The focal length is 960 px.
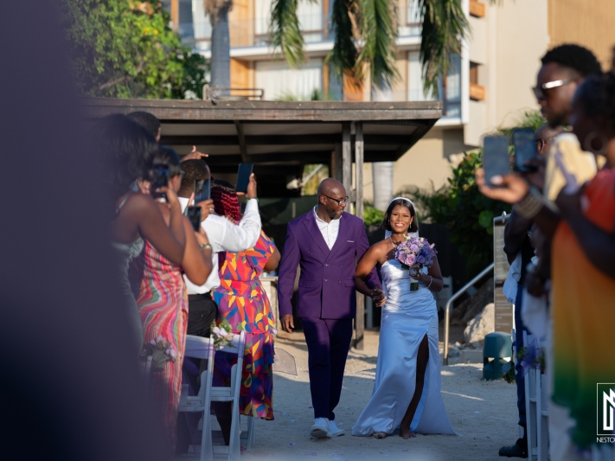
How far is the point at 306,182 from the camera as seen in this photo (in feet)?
92.8

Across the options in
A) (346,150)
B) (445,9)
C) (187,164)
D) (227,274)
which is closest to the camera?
(187,164)

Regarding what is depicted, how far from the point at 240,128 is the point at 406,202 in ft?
21.9

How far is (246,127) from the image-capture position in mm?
15131

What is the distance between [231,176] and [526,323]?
16.5 meters

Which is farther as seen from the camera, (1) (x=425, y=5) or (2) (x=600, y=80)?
(1) (x=425, y=5)

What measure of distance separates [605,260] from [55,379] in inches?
82.8

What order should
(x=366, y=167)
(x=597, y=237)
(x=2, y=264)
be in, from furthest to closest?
1. (x=366, y=167)
2. (x=2, y=264)
3. (x=597, y=237)

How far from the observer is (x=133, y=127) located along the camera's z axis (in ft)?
14.0

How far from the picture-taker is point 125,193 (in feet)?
14.0

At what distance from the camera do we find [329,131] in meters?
15.8

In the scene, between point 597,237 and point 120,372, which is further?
point 120,372

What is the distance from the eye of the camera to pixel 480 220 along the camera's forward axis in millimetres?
16914

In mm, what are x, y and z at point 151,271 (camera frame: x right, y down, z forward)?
(-741, 193, 4557)

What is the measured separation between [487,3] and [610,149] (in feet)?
106

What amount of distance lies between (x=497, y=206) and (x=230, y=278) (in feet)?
36.2

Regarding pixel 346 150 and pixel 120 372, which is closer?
pixel 120 372

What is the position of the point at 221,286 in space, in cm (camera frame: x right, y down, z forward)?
(-61, 39, 670)

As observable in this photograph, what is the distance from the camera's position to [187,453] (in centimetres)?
626

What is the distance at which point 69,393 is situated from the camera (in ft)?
12.4

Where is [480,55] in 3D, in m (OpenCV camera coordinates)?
(6.17, -6.23, 33.98)

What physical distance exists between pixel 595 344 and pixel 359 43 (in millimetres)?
25928

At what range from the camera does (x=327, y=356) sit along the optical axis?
7.99 metres
